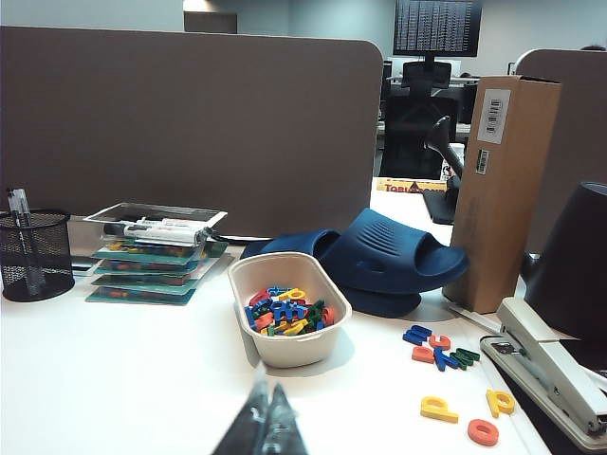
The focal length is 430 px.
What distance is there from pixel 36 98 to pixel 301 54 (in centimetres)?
42.6

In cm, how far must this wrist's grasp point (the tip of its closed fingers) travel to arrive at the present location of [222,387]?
33.7

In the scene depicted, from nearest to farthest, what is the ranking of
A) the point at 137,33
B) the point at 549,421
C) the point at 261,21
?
the point at 549,421 < the point at 137,33 < the point at 261,21

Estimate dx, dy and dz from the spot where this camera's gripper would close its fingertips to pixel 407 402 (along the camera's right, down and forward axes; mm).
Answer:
(99, 124, 301)

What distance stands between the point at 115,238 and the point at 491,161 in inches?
20.24

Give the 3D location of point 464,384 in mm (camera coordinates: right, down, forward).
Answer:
(152, 155, 424)

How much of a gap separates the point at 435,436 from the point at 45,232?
0.503 meters

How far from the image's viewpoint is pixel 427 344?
48.7cm

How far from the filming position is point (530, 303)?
0.583 m

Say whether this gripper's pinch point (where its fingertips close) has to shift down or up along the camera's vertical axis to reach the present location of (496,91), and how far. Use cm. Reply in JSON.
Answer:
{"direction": "up", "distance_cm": 19.5}

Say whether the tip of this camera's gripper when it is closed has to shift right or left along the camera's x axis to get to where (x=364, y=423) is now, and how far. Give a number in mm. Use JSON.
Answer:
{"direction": "right", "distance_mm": 56}

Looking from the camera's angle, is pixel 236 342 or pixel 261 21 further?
pixel 261 21

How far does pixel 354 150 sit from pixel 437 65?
7.310 ft

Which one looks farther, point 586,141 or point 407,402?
point 586,141

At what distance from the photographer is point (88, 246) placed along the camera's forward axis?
728 mm

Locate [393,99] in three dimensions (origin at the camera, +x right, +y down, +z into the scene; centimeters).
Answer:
(52.2, -78.9, 268.1)

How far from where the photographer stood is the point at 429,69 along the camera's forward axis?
261.2 cm

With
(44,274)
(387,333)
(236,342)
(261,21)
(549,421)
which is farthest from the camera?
(261,21)

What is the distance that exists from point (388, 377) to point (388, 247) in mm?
162

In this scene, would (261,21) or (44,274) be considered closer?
(44,274)

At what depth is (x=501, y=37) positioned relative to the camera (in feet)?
11.762

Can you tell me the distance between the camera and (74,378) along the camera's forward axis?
1.337 ft

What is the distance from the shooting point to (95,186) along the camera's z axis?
73.1 cm

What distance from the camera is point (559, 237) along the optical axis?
539 millimetres

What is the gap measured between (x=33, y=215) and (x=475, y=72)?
149.90 inches

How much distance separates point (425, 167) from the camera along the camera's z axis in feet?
8.902

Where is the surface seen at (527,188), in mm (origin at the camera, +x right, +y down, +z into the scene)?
(265, -46, 525)
